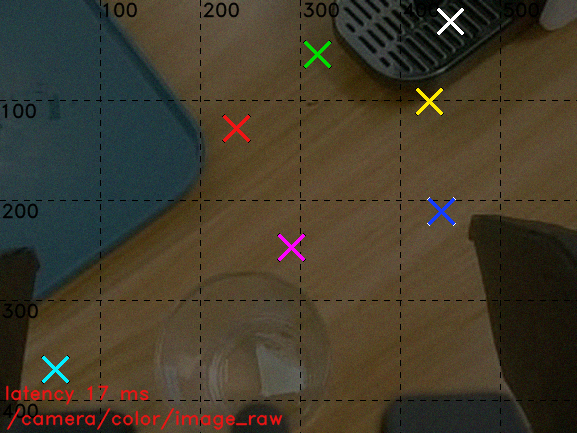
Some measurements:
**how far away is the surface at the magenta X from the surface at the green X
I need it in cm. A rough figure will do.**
The distance is about 13 centimeters.

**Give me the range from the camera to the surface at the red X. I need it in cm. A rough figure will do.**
I'd say 36 centimeters.

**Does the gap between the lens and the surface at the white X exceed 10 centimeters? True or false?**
True

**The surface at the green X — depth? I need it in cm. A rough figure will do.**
Roughly 37 centimeters from the viewpoint.

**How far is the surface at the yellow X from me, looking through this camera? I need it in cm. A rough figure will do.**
Looks like 35 centimeters.

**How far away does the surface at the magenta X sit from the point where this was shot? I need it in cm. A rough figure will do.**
It's about 32 centimeters away.

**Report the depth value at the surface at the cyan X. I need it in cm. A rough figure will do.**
About 31 centimeters from the camera.

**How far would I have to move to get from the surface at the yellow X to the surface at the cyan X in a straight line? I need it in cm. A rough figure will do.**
I get 27 centimeters.

